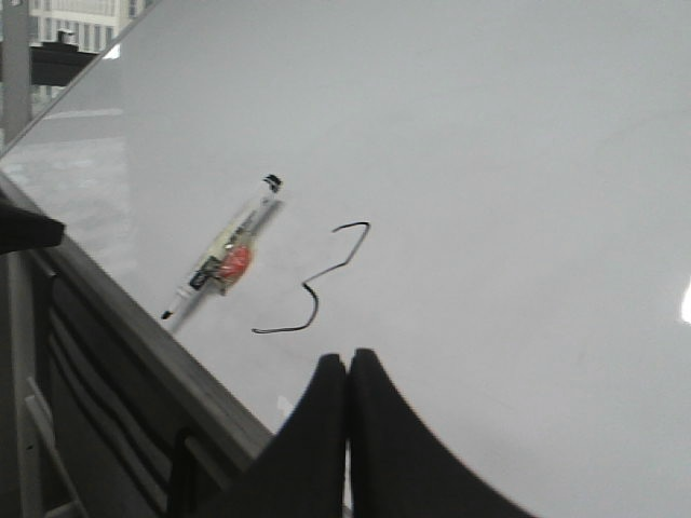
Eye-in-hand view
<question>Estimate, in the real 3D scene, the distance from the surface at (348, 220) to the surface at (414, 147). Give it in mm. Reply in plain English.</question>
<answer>My estimate is 76 mm.</answer>
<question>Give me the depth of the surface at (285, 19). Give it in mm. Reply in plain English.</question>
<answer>Roughly 611 mm.</answer>
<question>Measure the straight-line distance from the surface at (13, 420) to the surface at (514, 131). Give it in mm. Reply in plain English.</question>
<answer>approx 1069 mm</answer>
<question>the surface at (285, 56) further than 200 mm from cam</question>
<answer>Yes.</answer>
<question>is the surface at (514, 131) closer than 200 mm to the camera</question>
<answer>No.</answer>
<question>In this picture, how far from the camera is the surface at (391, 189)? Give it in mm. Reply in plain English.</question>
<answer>Somewhere near 390 mm.</answer>
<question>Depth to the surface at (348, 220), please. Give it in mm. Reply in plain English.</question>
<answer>Somewhere near 394 mm.</answer>
